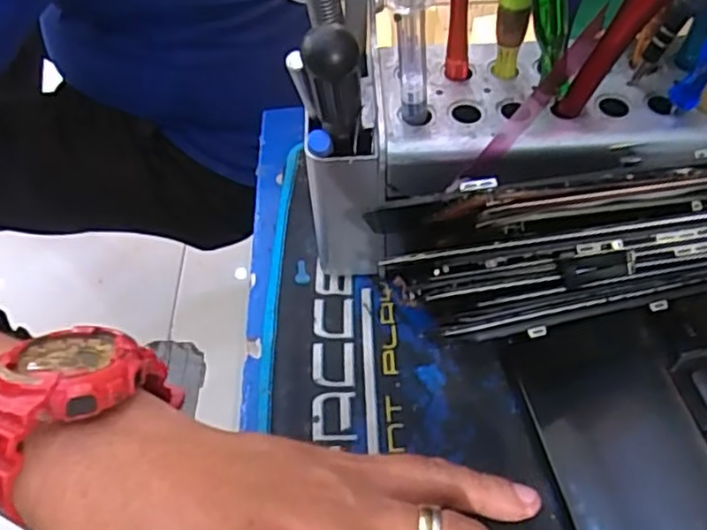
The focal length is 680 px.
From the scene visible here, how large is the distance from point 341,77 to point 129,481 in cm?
14.4

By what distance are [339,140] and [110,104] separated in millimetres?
640

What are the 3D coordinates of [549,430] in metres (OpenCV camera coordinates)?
(0.081, 0.068, 0.284)

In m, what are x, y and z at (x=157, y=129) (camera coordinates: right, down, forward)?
(-0.234, -0.163, 0.820)

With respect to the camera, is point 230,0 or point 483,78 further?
point 230,0

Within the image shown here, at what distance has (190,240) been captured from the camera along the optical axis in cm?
99.1

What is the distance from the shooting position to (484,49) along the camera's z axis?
11.80 inches

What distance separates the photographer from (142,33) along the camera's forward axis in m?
0.73

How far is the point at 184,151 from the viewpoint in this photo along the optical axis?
0.82 metres

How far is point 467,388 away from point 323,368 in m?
0.07

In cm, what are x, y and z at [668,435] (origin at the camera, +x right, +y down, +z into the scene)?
(12.1, 6.5, 26.2)

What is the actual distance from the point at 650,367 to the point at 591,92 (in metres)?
0.11

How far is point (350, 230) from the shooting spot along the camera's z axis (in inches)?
12.18

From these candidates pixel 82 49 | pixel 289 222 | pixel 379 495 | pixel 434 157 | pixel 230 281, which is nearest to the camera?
pixel 379 495

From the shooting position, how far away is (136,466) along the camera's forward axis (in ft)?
0.74

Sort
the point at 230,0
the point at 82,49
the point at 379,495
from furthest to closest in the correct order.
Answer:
the point at 82,49 → the point at 230,0 → the point at 379,495

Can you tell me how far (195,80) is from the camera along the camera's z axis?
76.8 cm

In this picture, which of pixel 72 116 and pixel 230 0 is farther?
pixel 72 116

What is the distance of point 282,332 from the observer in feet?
1.06

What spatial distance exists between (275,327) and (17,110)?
0.65 metres

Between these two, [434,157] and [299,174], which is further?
[299,174]

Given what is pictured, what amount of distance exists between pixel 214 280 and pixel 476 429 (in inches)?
49.70

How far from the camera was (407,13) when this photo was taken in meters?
0.23
